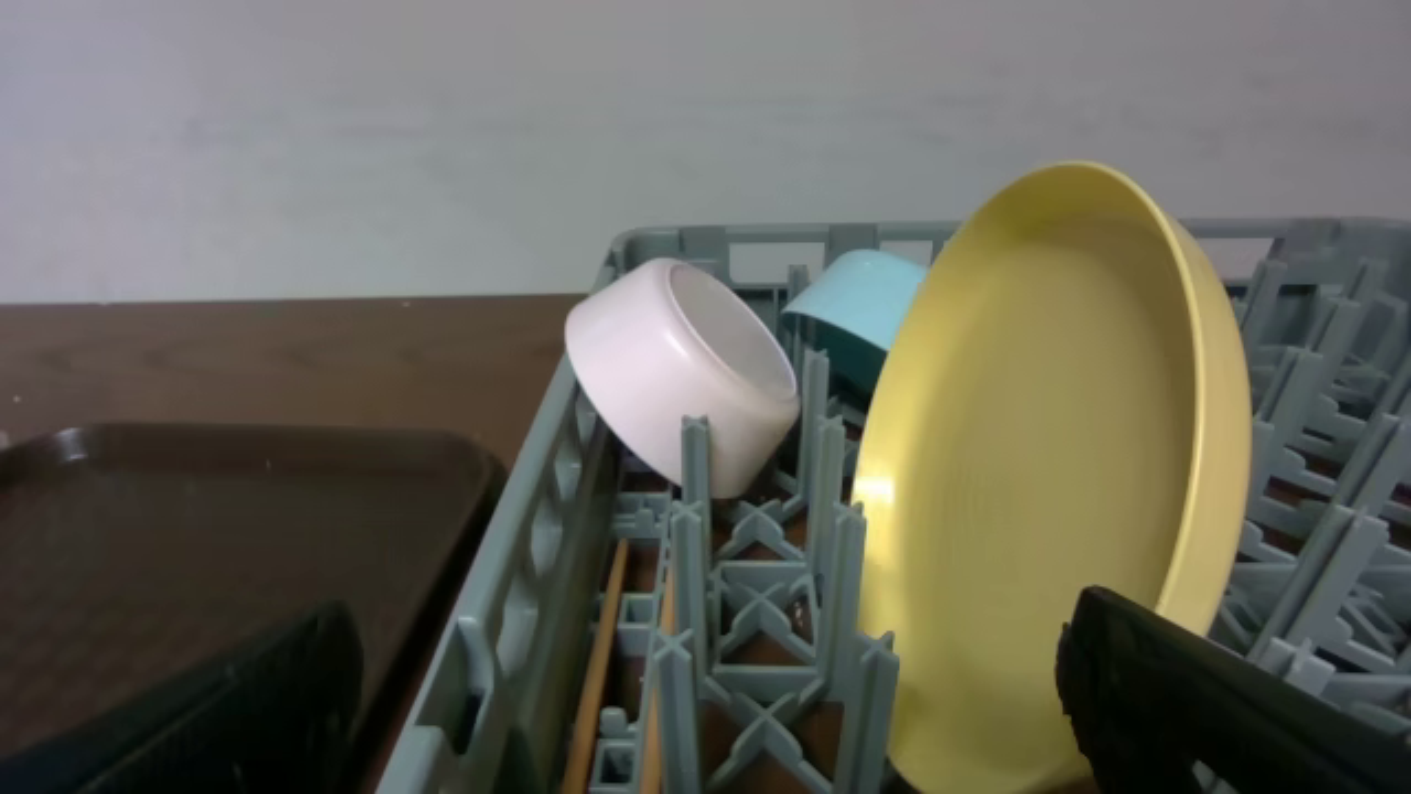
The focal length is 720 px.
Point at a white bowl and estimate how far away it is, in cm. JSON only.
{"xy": [677, 356], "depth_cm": 28.8}
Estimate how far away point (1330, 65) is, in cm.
51.4
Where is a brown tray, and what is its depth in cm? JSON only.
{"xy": [188, 530], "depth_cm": 36.7}
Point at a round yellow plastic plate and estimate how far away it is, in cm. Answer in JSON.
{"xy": [1054, 459], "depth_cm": 21.9}
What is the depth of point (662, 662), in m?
0.186
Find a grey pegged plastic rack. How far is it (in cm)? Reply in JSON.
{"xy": [1315, 614], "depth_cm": 24.1}
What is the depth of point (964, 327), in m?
0.274
